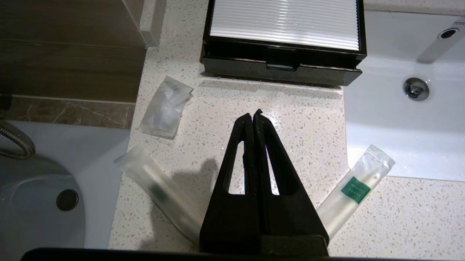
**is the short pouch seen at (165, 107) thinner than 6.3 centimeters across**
Yes.

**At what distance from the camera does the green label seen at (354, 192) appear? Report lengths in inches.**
Approximately 12.2 inches.

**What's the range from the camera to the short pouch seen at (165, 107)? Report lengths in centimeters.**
Roughly 32.1 centimeters from the viewpoint.

